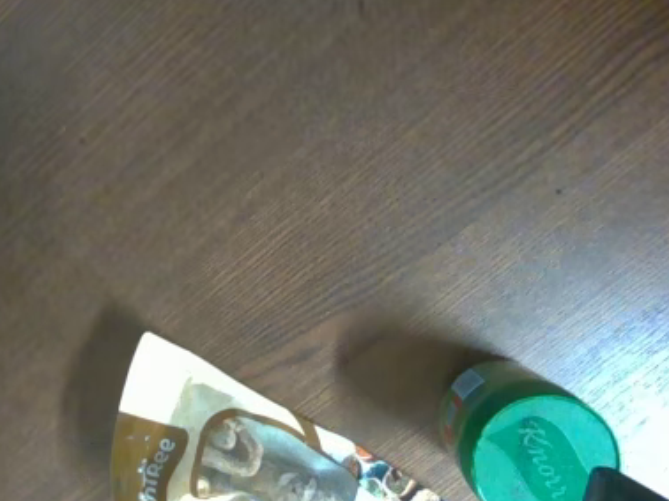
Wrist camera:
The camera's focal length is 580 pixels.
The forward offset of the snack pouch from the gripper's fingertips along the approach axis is 170mm.
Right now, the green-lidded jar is 195mm from the gripper tips.
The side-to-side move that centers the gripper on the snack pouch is 30mm left.
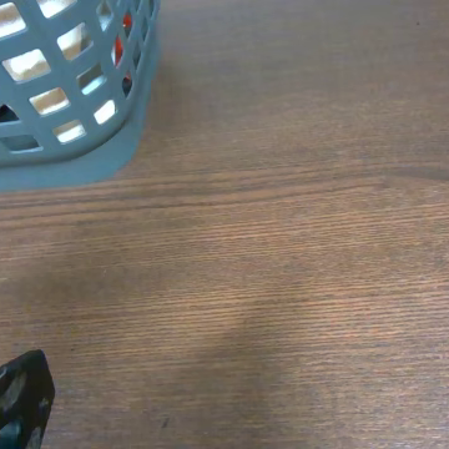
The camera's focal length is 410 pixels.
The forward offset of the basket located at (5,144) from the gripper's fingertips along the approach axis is 178mm.
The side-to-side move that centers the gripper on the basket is 166mm left.
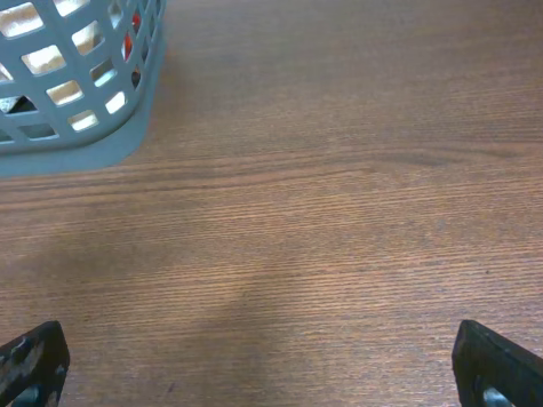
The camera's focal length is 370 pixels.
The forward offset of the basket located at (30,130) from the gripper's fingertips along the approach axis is 181mm.
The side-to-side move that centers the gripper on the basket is 164mm left.
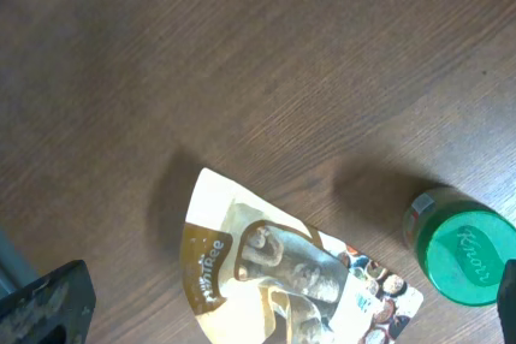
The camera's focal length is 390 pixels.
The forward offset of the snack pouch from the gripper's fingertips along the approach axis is 170mm.
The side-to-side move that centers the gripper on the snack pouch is 30mm left.
